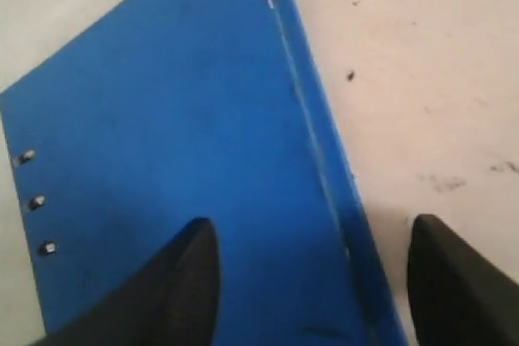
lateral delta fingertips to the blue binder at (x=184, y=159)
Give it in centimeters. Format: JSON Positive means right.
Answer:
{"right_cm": -4.1}
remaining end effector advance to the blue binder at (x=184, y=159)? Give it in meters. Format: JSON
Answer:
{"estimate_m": 0.049}
